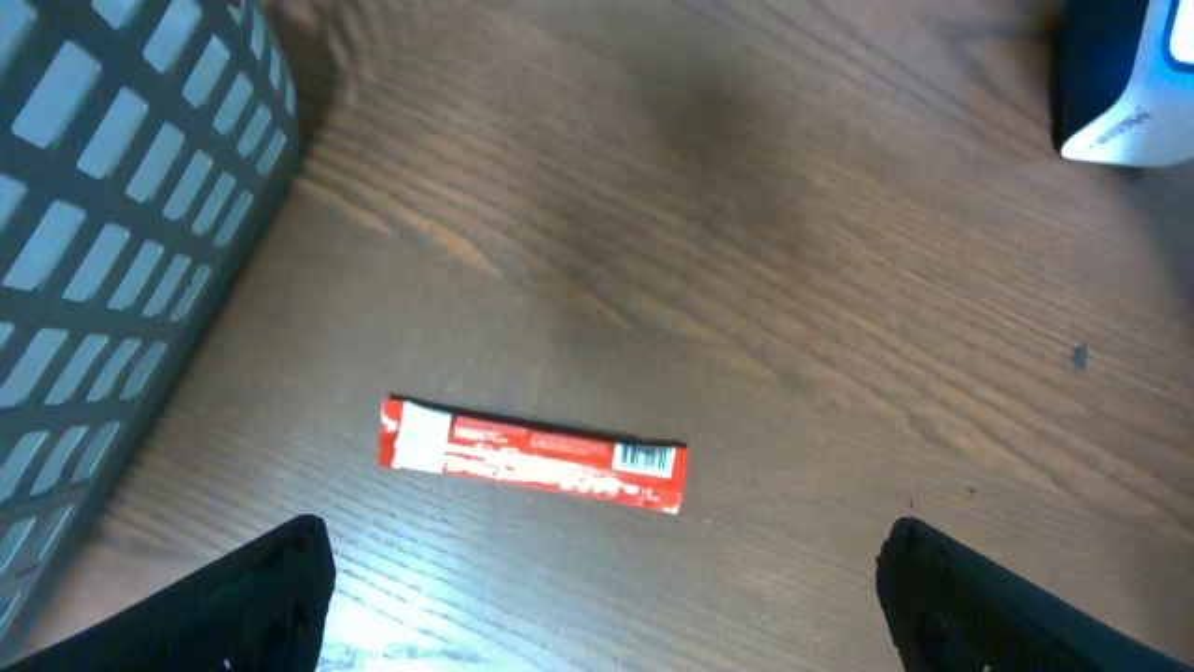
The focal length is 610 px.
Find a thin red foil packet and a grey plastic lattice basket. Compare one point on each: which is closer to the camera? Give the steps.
Thin red foil packet: at (441, 439), depth ≈ 31.2 cm
Grey plastic lattice basket: at (152, 129), depth ≈ 19.5 cm
Depths: 19.5 < 31.2
Closer: grey plastic lattice basket
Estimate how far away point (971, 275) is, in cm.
36.1
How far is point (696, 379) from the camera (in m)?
0.333
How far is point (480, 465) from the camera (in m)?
0.312
